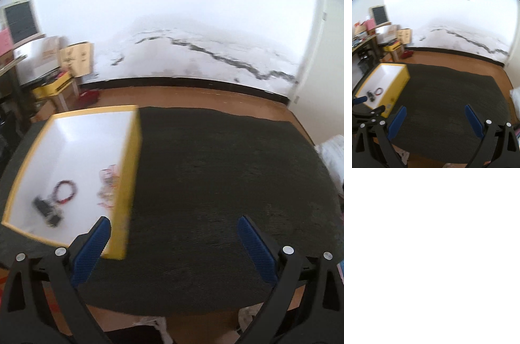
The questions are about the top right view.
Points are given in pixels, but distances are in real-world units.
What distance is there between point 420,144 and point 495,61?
1.959 m

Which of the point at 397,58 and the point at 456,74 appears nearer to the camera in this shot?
the point at 456,74

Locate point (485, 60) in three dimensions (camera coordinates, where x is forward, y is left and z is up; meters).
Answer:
(1.452, -1.089, 0.529)

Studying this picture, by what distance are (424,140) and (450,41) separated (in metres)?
1.615

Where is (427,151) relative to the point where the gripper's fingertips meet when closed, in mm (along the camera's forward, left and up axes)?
(106, 37, -239)

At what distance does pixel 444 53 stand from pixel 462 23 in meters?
0.755

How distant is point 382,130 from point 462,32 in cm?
163.6

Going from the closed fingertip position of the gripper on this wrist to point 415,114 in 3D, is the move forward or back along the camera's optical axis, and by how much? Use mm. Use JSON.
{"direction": "forward", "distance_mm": 220}

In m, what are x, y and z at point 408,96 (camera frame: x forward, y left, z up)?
(0.418, 0.155, -0.068)

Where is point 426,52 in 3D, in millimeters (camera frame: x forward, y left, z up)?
(1669, 224, 700)

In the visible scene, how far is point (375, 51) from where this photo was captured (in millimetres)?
841

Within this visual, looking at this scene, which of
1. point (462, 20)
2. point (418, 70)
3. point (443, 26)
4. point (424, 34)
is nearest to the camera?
point (418, 70)

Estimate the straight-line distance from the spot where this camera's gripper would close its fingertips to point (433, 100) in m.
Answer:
0.280

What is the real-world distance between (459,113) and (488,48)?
1.591 meters

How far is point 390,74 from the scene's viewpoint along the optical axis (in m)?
0.533

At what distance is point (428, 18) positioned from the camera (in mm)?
1123

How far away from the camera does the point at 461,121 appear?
32.5 cm

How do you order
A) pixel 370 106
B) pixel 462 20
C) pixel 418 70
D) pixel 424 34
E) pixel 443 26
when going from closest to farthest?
pixel 370 106 < pixel 418 70 < pixel 462 20 < pixel 443 26 < pixel 424 34

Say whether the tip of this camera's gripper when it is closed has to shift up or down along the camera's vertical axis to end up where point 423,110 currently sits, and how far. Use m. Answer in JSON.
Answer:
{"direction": "down", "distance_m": 0.088}

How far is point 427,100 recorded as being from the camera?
1.316ft

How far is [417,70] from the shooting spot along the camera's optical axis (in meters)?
0.561

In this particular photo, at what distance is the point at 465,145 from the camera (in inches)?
9.65

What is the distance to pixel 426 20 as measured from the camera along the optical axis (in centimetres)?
116.0

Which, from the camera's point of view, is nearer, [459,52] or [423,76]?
[423,76]

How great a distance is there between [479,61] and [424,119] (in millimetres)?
1636

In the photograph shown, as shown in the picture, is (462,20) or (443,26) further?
(443,26)

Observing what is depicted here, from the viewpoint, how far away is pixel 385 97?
0.310m
